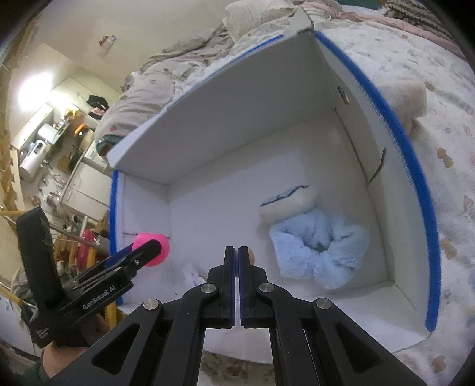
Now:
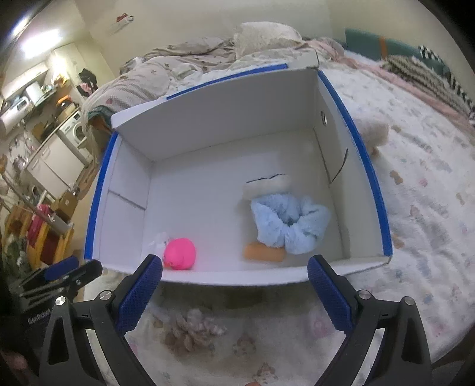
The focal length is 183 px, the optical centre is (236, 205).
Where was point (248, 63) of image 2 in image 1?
[246, 44]
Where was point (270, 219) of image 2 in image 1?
[293, 253]
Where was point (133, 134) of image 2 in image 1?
[133, 167]
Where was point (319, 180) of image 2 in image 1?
[354, 181]
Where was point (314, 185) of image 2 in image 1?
[347, 188]
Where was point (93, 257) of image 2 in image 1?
[124, 302]
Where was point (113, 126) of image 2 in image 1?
[111, 165]
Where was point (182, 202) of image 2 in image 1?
[202, 227]
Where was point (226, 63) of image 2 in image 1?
[226, 49]
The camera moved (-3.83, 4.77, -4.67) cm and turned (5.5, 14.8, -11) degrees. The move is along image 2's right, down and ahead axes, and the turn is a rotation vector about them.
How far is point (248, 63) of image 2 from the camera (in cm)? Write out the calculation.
Match in image 1: (246, 44)
Lens distortion: too large to triangulate
Depth by eye: about 71.2 cm
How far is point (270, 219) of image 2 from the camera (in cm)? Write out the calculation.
Match in image 1: (293, 253)
Lens distortion: small
Without the rotation = (293, 253) rotated by (-5.5, -14.8, 11) degrees = (234, 276)
Disparity in y = 276 - 219 = 57 px
Pixels from centre = 276 - 205 = 71 px
Depth = (focal length * move down - pixels from centre * move ahead) / disparity = (183 * 4.77 - 71 * (-4.67)) / 57 = (872.91 - (-331.57)) / 57 = 1204.48 / 57 = 21.1 cm
